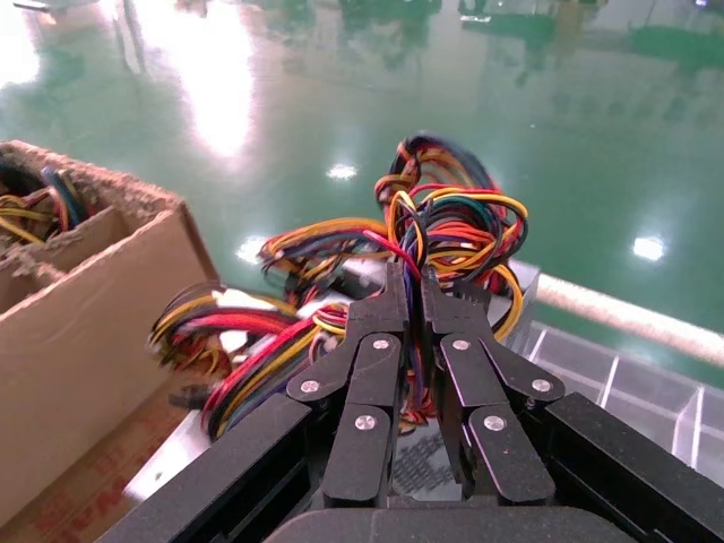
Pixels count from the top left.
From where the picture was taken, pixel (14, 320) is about 0.319 m away.
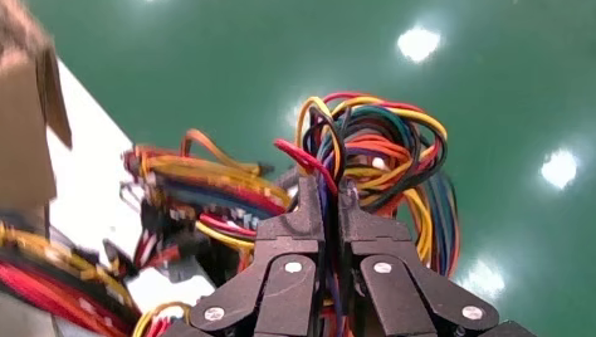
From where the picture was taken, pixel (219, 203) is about 0.311 m away.
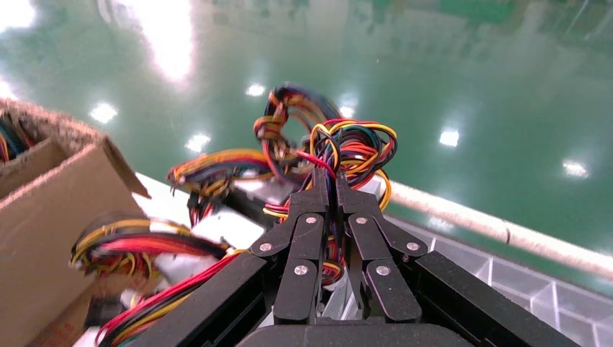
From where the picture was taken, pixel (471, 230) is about 0.413 m away.
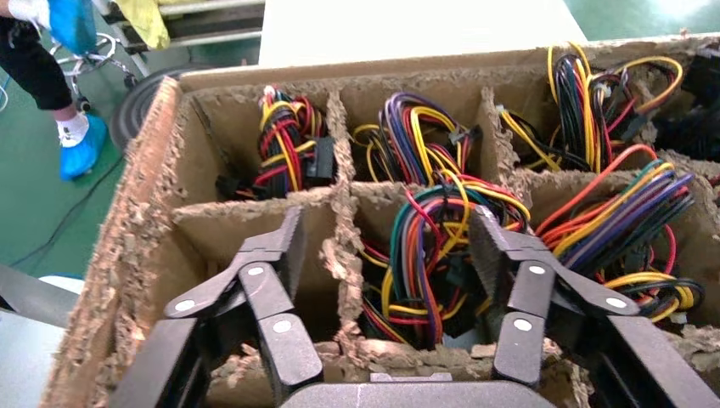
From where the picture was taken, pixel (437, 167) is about 0.209 m away.
